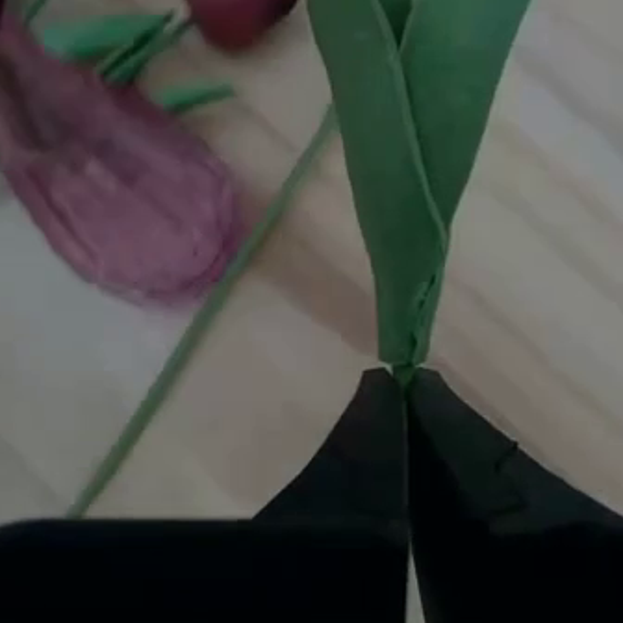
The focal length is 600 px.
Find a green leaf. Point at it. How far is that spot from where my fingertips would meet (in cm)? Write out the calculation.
Where the fingertips would meet: pixel (404, 393), depth ≈ 10.9 cm
Green leaf: pixel (405, 234), depth ≈ 10.0 cm
Forward = object depth − fingertip depth = 10.0 − 10.9 = -0.9 cm
Right of the fingertips ≈ -0.1 cm
Down from the fingertips ≈ -2.8 cm
Straight-line distance = √(forward² + right² + down²) = √((-0.9)² + (-0.1)² + (-2.8)²) = 2.9 cm
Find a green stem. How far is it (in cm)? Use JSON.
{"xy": [112, 462], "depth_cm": 23.0}
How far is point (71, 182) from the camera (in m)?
0.219
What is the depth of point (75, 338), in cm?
23.9
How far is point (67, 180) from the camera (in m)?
0.218
